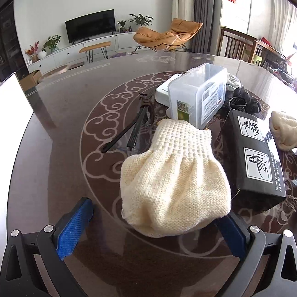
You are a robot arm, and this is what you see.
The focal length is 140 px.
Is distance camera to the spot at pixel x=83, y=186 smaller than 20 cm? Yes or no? yes
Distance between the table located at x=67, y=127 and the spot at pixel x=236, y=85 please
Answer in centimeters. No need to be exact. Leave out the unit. 29
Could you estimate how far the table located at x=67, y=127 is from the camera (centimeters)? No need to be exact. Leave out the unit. 17
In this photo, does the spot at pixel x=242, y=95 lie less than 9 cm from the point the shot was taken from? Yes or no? no
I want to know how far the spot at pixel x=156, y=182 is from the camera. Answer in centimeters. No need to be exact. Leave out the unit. 8
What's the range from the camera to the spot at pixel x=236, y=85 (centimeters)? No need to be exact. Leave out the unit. 20
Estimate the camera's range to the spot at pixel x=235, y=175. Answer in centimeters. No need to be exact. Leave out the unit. 10
